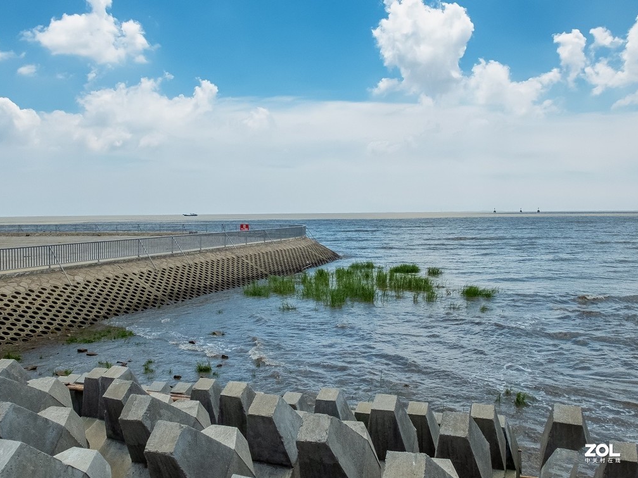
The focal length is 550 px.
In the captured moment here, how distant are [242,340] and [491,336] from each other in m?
8.12

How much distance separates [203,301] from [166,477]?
22.4 meters

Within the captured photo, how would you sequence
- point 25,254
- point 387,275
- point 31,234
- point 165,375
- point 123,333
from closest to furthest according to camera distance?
point 165,375
point 123,333
point 25,254
point 387,275
point 31,234

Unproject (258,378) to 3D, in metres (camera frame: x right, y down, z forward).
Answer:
(-1.48, 3.38, 13.25)

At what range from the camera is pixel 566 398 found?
469 inches

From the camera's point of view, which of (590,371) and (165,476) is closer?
(165,476)

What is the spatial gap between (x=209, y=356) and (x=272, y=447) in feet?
36.9

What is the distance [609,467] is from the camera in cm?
368

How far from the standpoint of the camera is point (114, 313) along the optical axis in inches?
844

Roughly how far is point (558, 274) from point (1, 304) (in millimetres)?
32587

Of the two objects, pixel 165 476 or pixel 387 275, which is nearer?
pixel 165 476

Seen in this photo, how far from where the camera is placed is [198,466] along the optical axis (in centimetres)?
361

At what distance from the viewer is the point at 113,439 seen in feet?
17.3

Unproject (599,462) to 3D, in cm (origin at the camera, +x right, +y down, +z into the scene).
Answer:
(205, 164, 412)

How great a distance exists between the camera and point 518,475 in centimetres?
565

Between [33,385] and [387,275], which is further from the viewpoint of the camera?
[387,275]

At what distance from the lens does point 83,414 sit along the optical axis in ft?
20.4

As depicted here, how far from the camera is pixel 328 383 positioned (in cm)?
1282

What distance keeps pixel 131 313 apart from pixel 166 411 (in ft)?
62.0

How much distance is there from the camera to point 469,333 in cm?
1867

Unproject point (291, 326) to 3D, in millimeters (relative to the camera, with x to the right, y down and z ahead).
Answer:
(-991, 3165, 19803)

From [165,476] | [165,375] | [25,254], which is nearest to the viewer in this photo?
[165,476]

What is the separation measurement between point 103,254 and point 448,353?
16.9 m
